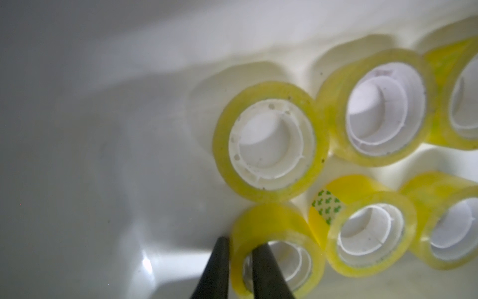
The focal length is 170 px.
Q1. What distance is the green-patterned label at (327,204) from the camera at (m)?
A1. 0.085

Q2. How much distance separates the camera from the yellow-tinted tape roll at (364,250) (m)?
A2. 0.089

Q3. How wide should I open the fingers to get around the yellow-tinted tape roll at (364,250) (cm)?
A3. 4.6

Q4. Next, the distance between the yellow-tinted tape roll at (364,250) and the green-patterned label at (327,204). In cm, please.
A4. 3.3

